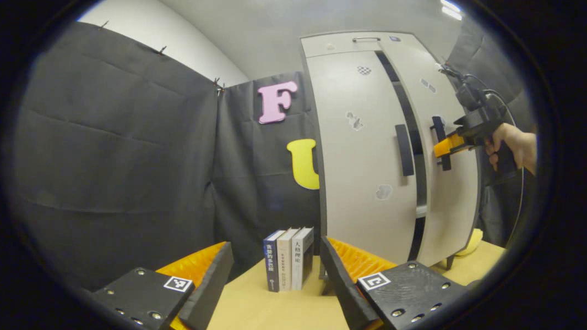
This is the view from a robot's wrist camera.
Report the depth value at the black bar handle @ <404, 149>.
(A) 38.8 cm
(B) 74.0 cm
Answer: A
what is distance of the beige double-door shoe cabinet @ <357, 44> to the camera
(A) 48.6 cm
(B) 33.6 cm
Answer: A
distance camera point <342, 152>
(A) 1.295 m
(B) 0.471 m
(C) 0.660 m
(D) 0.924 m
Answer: B
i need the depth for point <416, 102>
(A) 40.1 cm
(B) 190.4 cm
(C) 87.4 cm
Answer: A
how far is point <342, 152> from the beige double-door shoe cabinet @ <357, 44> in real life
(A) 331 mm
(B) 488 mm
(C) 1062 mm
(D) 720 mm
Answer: B
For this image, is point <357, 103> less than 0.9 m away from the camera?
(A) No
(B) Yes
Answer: B
